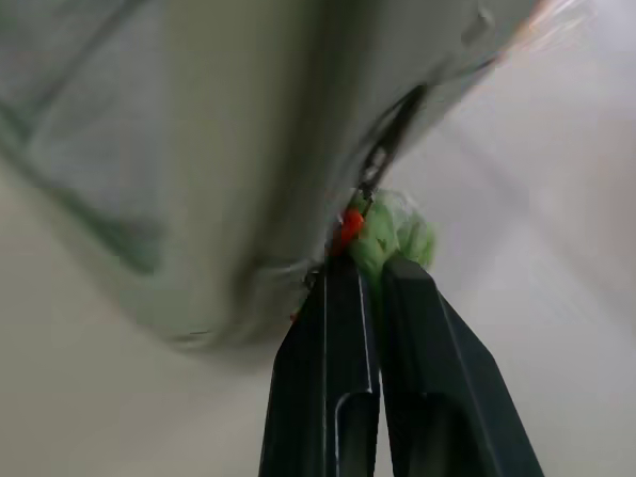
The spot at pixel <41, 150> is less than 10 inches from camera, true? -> Yes.
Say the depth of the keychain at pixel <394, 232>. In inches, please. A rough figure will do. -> The keychain at pixel <394, 232> lies at roughly 3 inches from the camera.
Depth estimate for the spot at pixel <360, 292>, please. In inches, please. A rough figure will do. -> The spot at pixel <360, 292> is at a depth of 3 inches.
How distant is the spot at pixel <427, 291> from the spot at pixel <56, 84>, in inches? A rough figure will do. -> A straight line from the spot at pixel <56, 84> to the spot at pixel <427, 291> would be 6 inches long.
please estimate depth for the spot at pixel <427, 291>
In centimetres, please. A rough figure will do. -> The camera sees the spot at pixel <427, 291> at a depth of 7 centimetres.
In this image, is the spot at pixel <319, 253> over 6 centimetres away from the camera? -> Yes.
